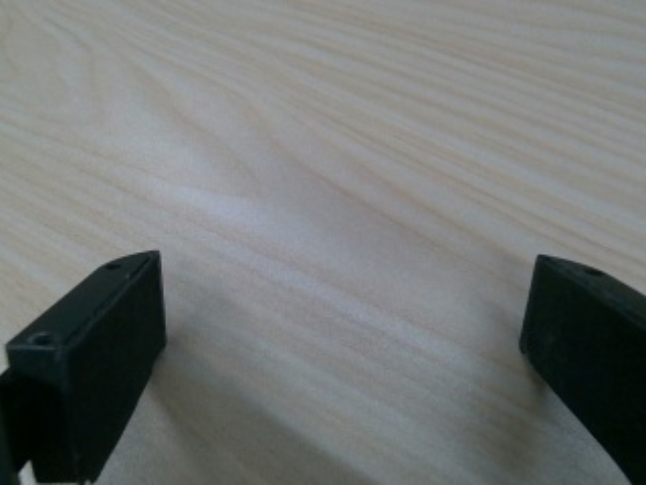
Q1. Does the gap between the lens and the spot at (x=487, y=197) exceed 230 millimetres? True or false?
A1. false

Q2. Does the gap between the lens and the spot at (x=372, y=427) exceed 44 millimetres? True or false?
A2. true

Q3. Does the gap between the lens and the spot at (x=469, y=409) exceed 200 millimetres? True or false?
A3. false

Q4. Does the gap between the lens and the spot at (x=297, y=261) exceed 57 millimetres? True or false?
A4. true

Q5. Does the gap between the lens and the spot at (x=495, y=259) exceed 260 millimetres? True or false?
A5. false

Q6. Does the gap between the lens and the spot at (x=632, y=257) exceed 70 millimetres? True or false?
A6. true

